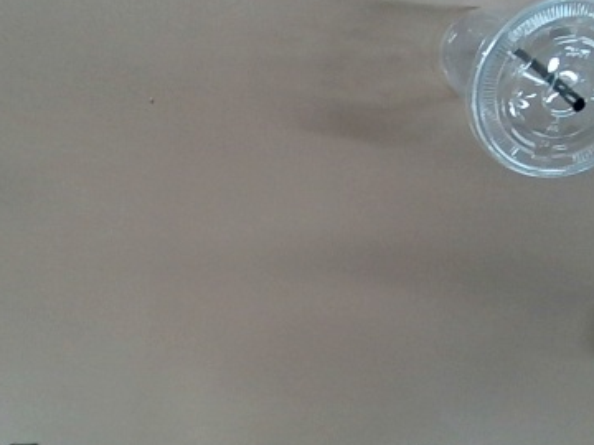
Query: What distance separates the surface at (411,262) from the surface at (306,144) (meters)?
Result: roughly 0.137 m
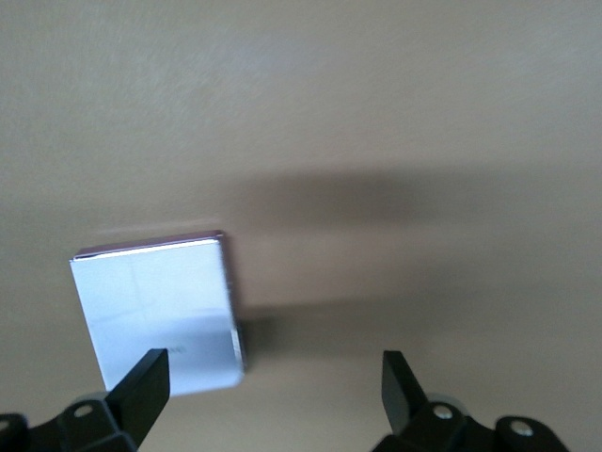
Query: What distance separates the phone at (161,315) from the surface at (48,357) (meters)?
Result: roughly 0.083 m
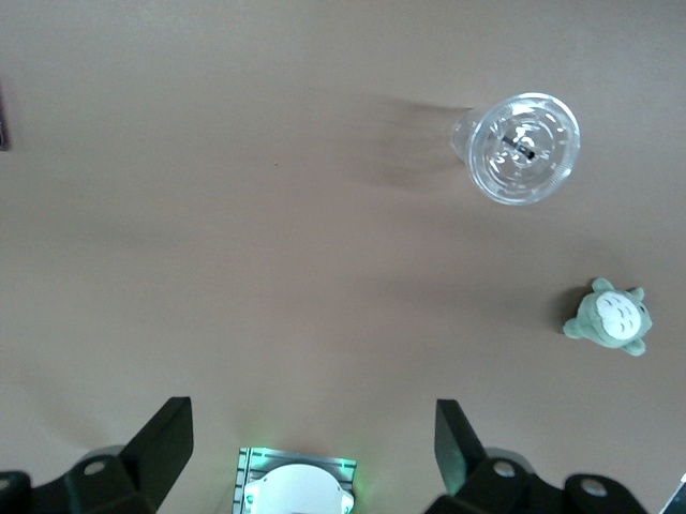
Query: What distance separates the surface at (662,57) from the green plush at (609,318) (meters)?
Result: roughly 0.313 m
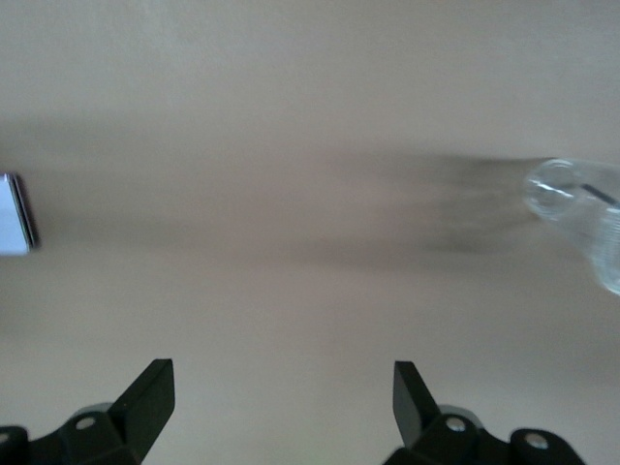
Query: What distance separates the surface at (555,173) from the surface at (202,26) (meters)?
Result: roughly 0.371 m
